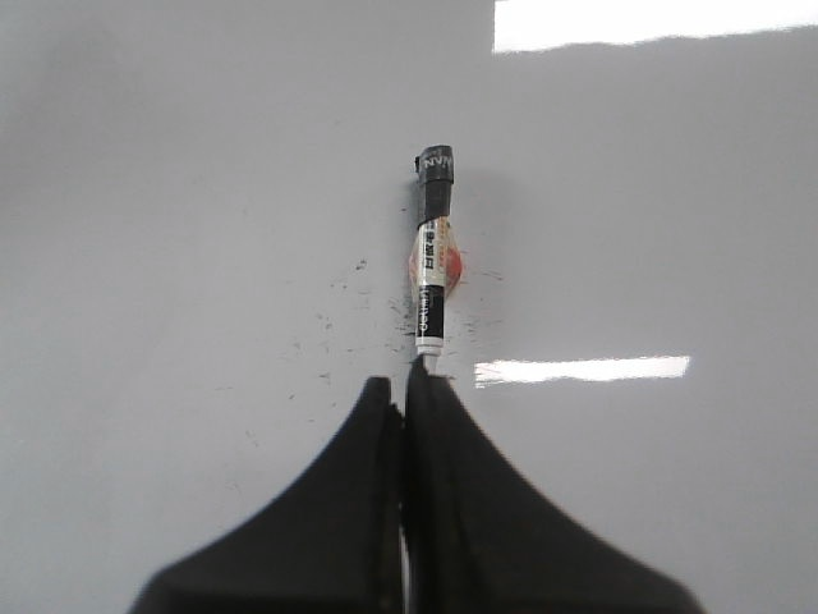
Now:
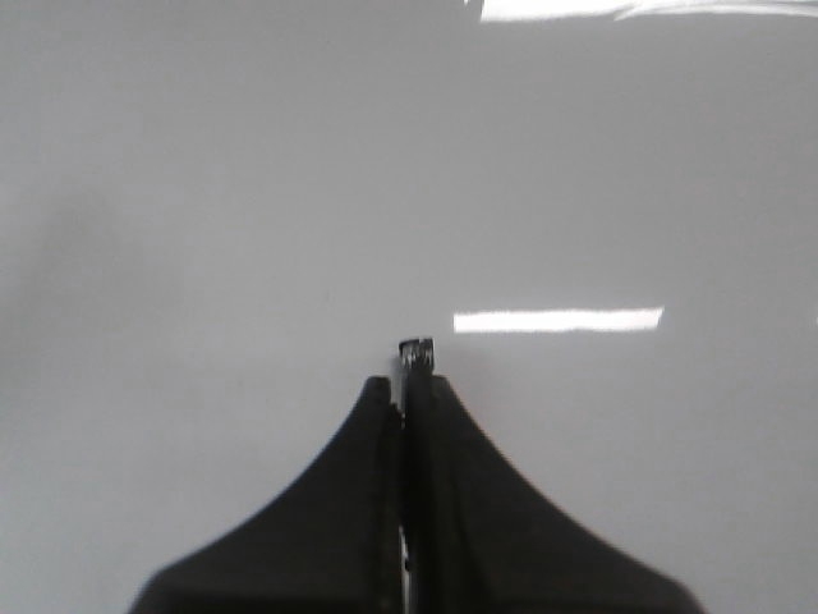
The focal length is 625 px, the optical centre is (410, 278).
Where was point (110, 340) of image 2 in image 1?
[110, 165]
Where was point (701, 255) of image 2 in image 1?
[747, 66]
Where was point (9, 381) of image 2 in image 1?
[2, 207]
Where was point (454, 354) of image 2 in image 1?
[479, 174]
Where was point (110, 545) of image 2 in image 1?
[100, 378]
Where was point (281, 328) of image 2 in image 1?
[292, 150]
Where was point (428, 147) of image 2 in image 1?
out of view
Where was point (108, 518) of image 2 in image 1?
[99, 349]
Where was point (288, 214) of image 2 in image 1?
[299, 37]
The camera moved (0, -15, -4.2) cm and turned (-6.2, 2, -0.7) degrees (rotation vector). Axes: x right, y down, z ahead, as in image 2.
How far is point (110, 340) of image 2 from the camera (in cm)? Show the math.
Match in image 1: (110, 165)
Lens distortion: small
Corrected for the turn = (110, 165) rotated by (6.2, -2, 0.7) degrees = (76, 87)
Shift in y = 87 - 340 = -253 px
Pixels from centre = 87 - 278 = -191 px
Depth = (focal length * move down - pixels from centre * move ahead) / shift = (625 * (-15) - (-191) * (-4.2)) / (-253) = (-9375 - 802.2) / (-253) = -10177.2 / (-253) = 40.2 cm
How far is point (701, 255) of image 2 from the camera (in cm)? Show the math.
Match in image 1: (747, 66)
Lens distortion: small
Corrected for the turn = (747, 66) rotated by (6.2, -2, 0.7) degrees = (736, -4)
Shift in y = -4 - 255 = -259 px
Pixels from centre = -4 - 278 = -282 px
Depth = (focal length * move down - pixels from centre * move ahead) / shift = (625 * (-15) - (-282) * (-4.2)) / (-259) = (-9375 - 1184.4) / (-259) = -10559.4 / (-259) = 40.8 cm
